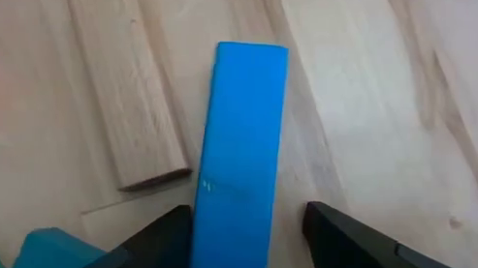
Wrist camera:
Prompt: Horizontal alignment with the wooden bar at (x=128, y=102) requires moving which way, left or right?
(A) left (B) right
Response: (A)

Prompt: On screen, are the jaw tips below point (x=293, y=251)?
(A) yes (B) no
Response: (B)

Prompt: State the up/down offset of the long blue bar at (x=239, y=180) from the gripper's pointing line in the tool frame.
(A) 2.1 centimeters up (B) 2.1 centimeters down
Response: (A)

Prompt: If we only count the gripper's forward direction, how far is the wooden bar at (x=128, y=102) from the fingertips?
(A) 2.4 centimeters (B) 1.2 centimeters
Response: (B)

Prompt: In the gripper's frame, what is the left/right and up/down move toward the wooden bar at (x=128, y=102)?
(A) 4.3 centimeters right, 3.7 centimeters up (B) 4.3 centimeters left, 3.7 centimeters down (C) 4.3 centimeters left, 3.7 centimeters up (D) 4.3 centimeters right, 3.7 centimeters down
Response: (C)

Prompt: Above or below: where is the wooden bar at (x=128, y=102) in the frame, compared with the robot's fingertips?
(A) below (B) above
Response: (B)

